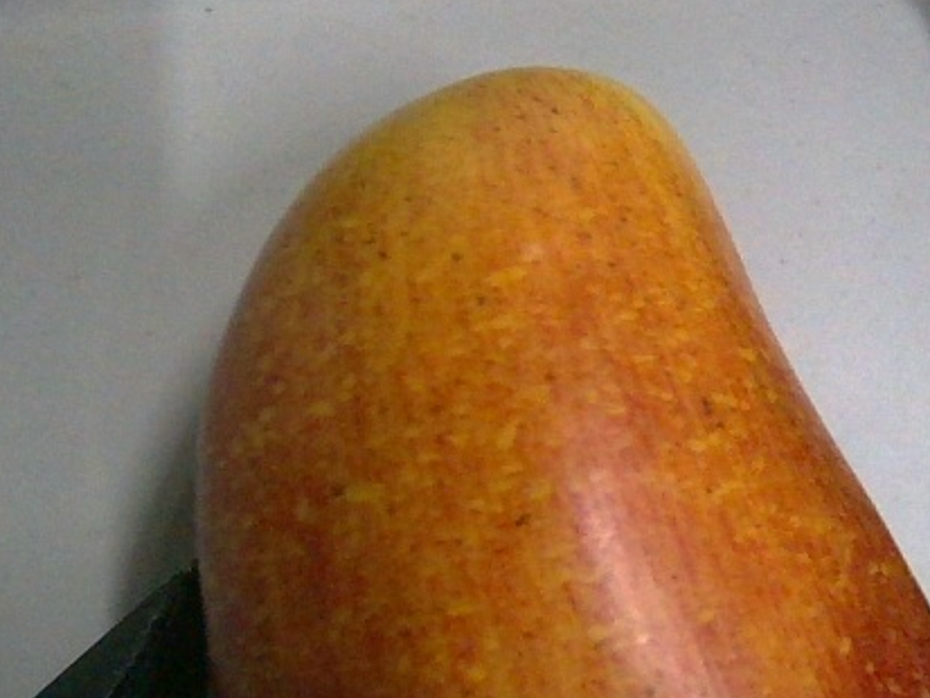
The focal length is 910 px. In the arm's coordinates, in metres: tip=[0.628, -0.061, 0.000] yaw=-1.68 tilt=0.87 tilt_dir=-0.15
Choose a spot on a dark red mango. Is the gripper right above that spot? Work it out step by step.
Dark red mango: pixel (570, 566)
Where the gripper would land: (582, 609)
Error right in the picture ≈ -0.006 m
Error up in the picture ≈ -0.002 m
Picture right, in the arm's axes = (cos(yaw), sin(yaw)) = (cos(-1.68), sin(-1.68)) = (-0.109, -0.994)
Picture up, in the arm's axes = (-sin(yaw), cos(yaw)) = (0.994, -0.109)
Move = error right × picture right + error up × picture up = -0.006 × (-0.109, -0.994) + (-0.002) × (0.994, -0.109) = (-0.001, 0.006) m
New position = tip + move = (0.628, -0.061) + (-0.001, 0.006) = (0.627, -0.055) m
Distance to move = √((-0.001)² + 0.006²) = 0.006 m
Lined up (within 0.02 m)? 0.006 < 0.02, so yes
